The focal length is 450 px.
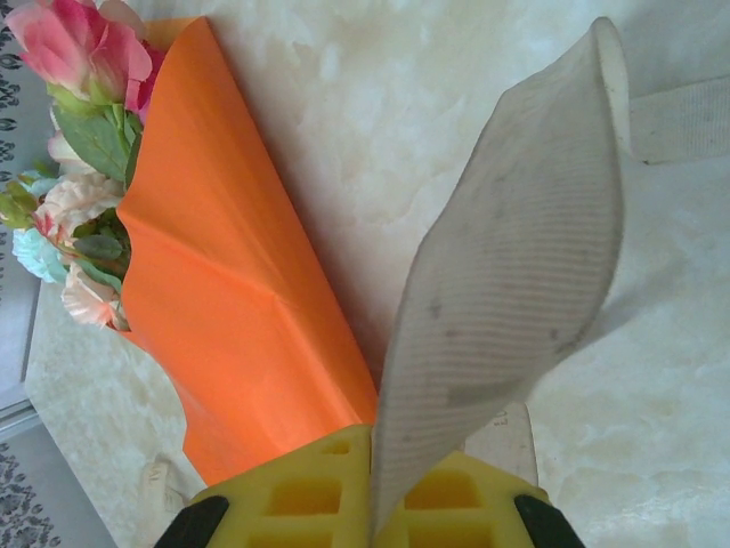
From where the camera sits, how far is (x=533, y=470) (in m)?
0.223

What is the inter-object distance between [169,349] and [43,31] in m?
0.190

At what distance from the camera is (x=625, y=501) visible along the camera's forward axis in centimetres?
20.2

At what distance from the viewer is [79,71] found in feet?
0.817

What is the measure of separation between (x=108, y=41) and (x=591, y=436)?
1.067ft

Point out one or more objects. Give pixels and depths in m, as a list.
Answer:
- paper (228, 309): 0.237 m

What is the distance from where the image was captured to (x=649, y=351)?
18.0 cm

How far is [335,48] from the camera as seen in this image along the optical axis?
0.225 metres

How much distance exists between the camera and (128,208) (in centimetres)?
24.2

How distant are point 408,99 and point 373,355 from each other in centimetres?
14.1

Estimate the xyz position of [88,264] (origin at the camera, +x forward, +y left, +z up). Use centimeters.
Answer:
(30.1, 18.7, 1.0)

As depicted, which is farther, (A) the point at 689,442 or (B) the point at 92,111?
(B) the point at 92,111

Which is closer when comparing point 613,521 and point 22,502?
point 613,521

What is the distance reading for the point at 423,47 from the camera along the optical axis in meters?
0.199

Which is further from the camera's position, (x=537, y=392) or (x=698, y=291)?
(x=537, y=392)

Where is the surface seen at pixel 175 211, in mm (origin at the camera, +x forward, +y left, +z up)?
(233, 99, 35)

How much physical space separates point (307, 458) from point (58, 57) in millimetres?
279

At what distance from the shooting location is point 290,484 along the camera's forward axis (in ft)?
0.231
